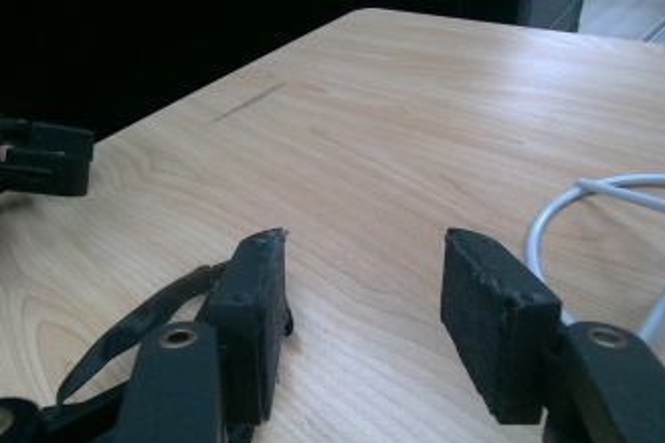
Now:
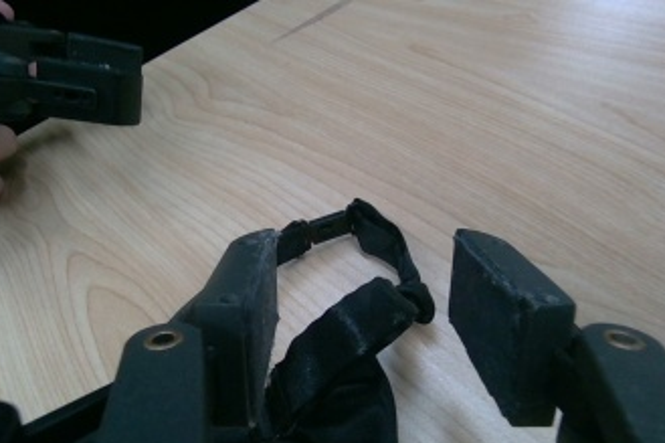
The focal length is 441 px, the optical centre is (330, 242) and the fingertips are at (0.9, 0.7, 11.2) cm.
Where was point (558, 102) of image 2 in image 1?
[411, 174]
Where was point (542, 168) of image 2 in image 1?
[391, 223]
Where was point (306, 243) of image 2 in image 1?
[211, 282]
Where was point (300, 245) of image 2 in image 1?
[206, 283]
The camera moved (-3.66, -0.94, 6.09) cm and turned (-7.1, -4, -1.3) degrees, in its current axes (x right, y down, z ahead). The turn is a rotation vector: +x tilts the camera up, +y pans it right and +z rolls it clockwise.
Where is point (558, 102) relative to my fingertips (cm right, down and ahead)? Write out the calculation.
Same point in image 1: (411, 174)
Lens distortion: small
Corrected for the turn = (411, 174) rotated by (7.1, 4, 1.3) degrees = (448, 117)
Parallax in x = 448 − 558 = -110 px
Pixels from centre = 448 − 330 = 118 px
Depth = (focal length × move right − pixels from centre × move ahead) / parallax = (441 × (-3.66) − 118 × 6.09) / (-110) = (-1614.06 − 718.62) / (-110) = -2332.68 / (-110) = 21.2 cm
Right of the camera ≈ 11.1 cm
Down from the camera ≈ -6.8 cm
Offset = (right, down, depth) − fingertips = (11.1, -6.8, 21.2) − (0.9, 0.7, 11.2) = (10.2, -7.5, 10.0) cm
Between the fingers? no
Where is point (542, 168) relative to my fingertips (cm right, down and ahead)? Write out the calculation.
Same point in image 1: (391, 223)
Lens distortion: small
Corrected for the turn = (391, 223) rotated by (7.1, 4, 1.3) degrees = (425, 169)
Parallax in x = 425 − 542 = -117 px
Pixels from centre = 425 − 330 = 95 px
Depth = (focal length × move right − pixels from centre × move ahead) / parallax = (441 × (-3.66) − 95 × 6.09) / (-117) = (-1614.06 − 578.55) / (-117) = -2192.61 / (-117) = 18.7 cm
Right of the camera = (x − centre x) × depth / focal length = (542 − 330) × 18.7 / 441 = 9.0 cm
Down from the camera = (y − centre y) × depth / focal length = (168 − 242) × 18.7 / 441 = -3.1 cm
Offset = (right, down, depth) − fingertips = (9.0, -3.1, 18.7) − (0.9, 0.7, 11.2) = (8.1, -3.8, 7.5) cm
Between the fingers? no
